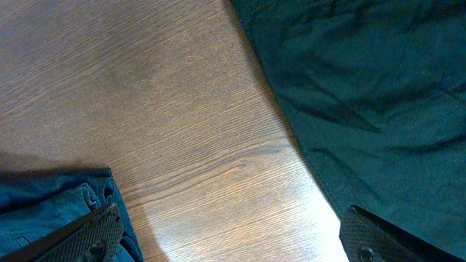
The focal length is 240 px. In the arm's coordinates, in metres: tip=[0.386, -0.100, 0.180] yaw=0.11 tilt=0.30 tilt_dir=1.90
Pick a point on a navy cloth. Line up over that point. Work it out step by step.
Navy cloth: at (44, 201)
Going straight down, the gripper lands at: (241, 137)
Gap right in the image ≈ -0.259 m
Gap up in the image ≈ -0.091 m
Image right, in the arm's axes = (cos(yaw), sin(yaw)) = (cos(0.11), sin(0.11)) = (0.994, 0.110)
Image up, in the arm's axes = (-sin(yaw), cos(yaw)) = (-0.110, 0.994)
Move = gap right × image right + gap up × image up = -0.259 × (0.994, 0.110) + (-0.091) × (-0.110, 0.994) = (-0.247, -0.119) m
Goal = tip + move = (0.386, -0.100) + (-0.247, -0.119) = (0.139, -0.219) m
Length of the move = √((-0.247)² + (-0.119)²) = 0.274 m
Lined up to begin with (within 0.02 m)? 0.274 ≥ 0.02, so no
